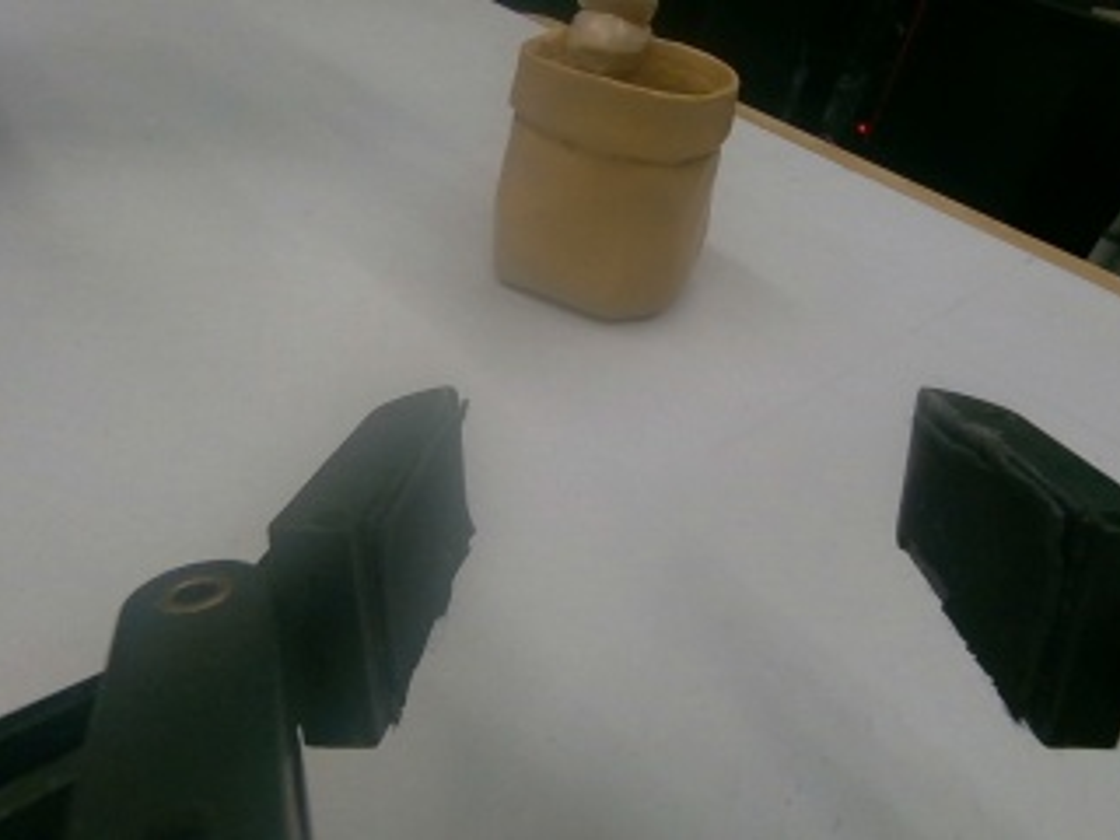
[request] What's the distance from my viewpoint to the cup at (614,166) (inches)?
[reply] Around 8.8 in.
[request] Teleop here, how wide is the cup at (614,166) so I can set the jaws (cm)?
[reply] Best guess: 6.7 cm.
